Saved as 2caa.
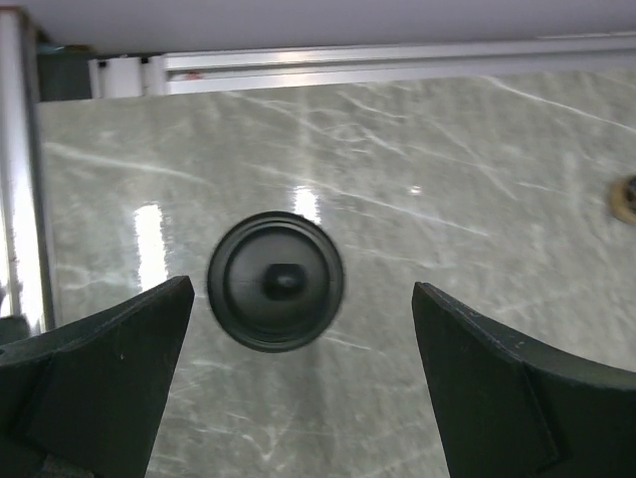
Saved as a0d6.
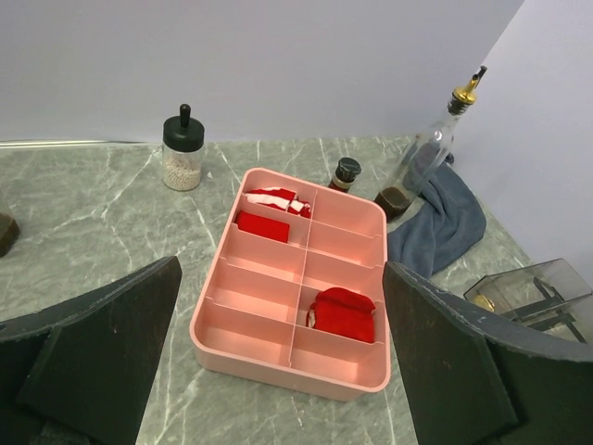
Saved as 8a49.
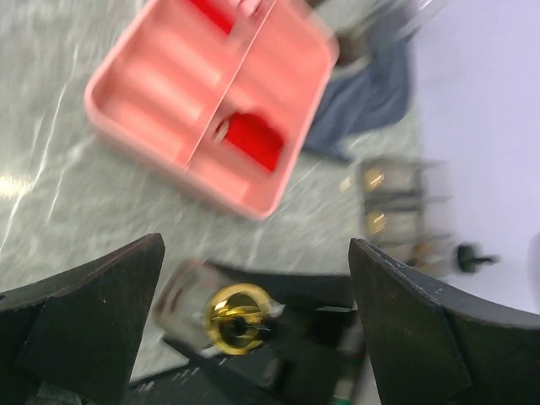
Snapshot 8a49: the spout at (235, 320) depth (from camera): 17.2 centimeters
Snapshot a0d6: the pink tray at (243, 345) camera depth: 47.3 centimeters
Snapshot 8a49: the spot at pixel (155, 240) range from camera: 14.0 centimeters
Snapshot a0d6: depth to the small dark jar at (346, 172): 60.9 centimeters
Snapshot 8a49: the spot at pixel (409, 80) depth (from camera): 73.5 centimeters
